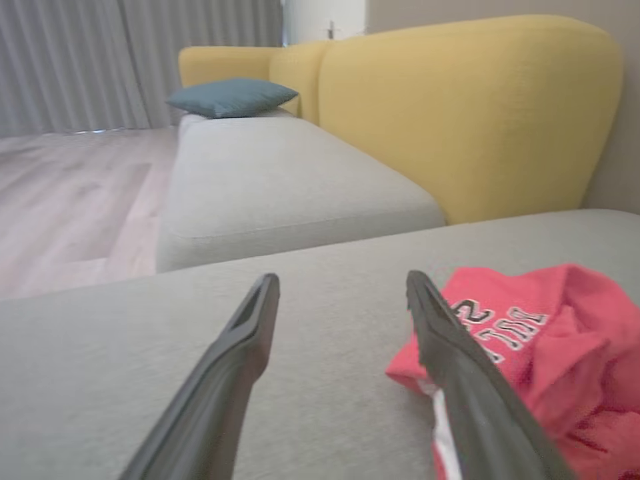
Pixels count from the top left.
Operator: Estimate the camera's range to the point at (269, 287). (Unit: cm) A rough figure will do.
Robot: approx. 10 cm
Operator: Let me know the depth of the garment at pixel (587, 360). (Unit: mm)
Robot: approx. 124 mm
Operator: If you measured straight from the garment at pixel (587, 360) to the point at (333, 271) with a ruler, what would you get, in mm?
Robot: approx. 261 mm
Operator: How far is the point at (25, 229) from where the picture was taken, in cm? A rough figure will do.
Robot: approx. 133 cm
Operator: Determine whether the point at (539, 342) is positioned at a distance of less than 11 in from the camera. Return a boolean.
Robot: true
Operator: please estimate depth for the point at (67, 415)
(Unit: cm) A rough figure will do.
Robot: approx. 22 cm
